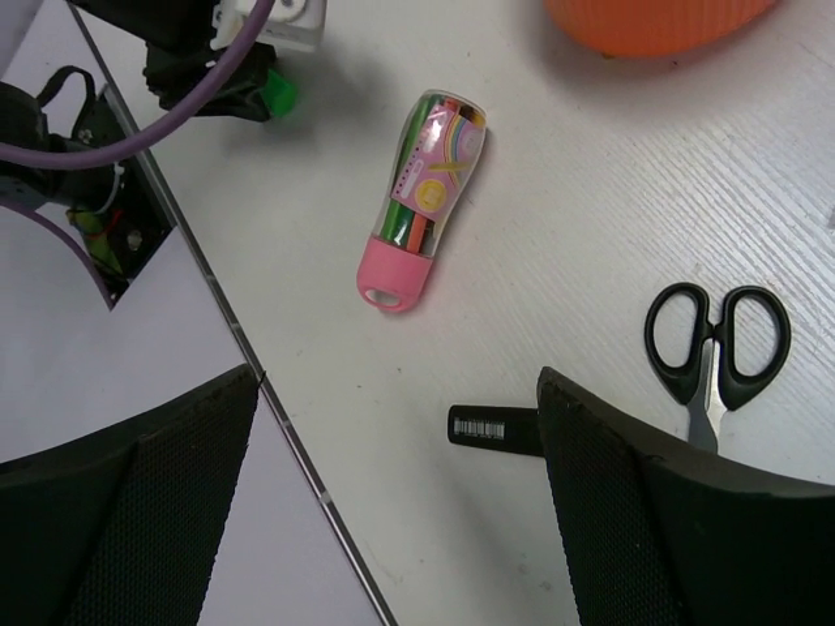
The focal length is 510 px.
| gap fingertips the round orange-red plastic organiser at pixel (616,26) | 21.2 centimeters |
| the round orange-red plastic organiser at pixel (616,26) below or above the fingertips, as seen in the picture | above |
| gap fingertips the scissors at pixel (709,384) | 18.8 centimeters |
